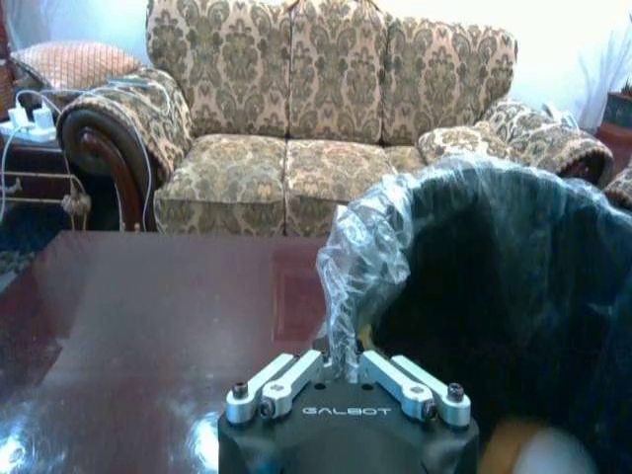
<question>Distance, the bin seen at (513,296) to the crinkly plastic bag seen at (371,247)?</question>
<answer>0.13m</answer>
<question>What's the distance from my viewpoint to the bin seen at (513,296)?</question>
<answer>0.26m</answer>
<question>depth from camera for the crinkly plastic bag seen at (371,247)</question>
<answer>0.21m</answer>
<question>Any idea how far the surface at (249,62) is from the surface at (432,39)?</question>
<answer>1.03m</answer>
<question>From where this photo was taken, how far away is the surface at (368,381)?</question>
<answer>0.16m</answer>
